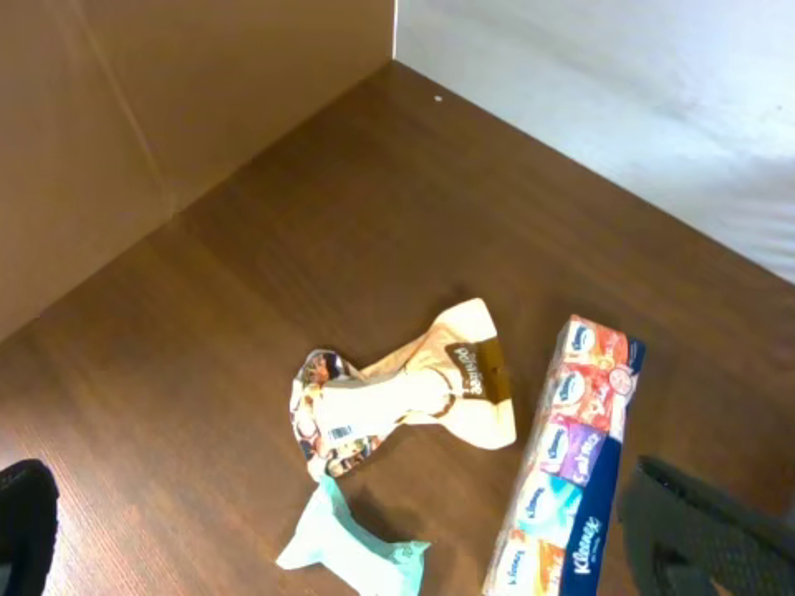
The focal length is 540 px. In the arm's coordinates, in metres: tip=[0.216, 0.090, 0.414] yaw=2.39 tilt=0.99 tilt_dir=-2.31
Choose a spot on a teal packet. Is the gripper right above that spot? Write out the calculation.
Teal packet: at (378, 565)
Going straight down, the gripper lands at: (366, 591)
Offset right in the image: about 0.010 m
Offset up in the image: about 0.017 m
Image right, in the arm's axes = (cos(yaw), sin(yaw)) = (cos(2.39), sin(2.39)) = (-0.731, 0.683)
Image up, in the arm's axes = (-sin(yaw), cos(yaw)) = (-0.683, -0.731)
Move = offset right * image right + offset up * image up = 0.010 * (-0.731, 0.683) + 0.017 * (-0.683, -0.731) = (-0.019, -0.006) m
Goal = tip + move = (0.216, 0.090) + (-0.019, -0.006) = (0.197, 0.084) m
Length of the move = sqrt((-0.019)^2 + (-0.006)^2) = 0.01992 m
Lined up (within 0.02 m)? 0.01992 < 0.02, so yes
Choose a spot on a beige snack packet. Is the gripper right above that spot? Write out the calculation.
Beige snack packet: at (436, 383)
Going straight down, the gripper lands at: (366, 591)
Offset right in the image: about 0.068 m
Offset up in the image: about 0.177 m
Image right, in the arm's axes = (cos(yaw), sin(yaw)) = (cos(2.39), sin(2.39)) = (-0.731, 0.683)
Image up, in the arm's axes = (-sin(yaw), cos(yaw)) = (-0.683, -0.731)
Move = offset right * image right + offset up * image up = 0.068 * (-0.731, 0.683) + 0.177 * (-0.683, -0.731) = (-0.171, -0.083) m
Goal = tip + move = (0.216, 0.090) + (-0.171, -0.083) = (0.045, 0.007) m
Length of the move = sqrt((-0.171)^2 + (-0.083)^2) = 0.190 m
Lined up (within 0.02 m)? 0.190 >= 0.02, so no
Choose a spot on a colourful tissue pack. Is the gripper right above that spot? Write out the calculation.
Colourful tissue pack: at (554, 528)
Going straight down, the gripper lands at: (366, 591)
Offset right in the image: about 0.152 m
Offset up in the image: about 0.044 m
Image right, in the arm's axes = (cos(yaw), sin(yaw)) = (cos(2.39), sin(2.39)) = (-0.731, 0.683)
Image up, in the arm's axes = (-sin(yaw), cos(yaw)) = (-0.683, -0.731)
Move = offset right * image right + offset up * image up = 0.152 * (-0.731, 0.683) + 0.044 * (-0.683, -0.731) = (-0.141, 0.072) m
Goal = tip + move = (0.216, 0.090) + (-0.141, 0.072) = (0.075, 0.162) m
Length of the move = sqrt((-0.141)^2 + 0.072^2) = 0.158 m
Lined up (within 0.02 m)? 0.158 >= 0.02, so no
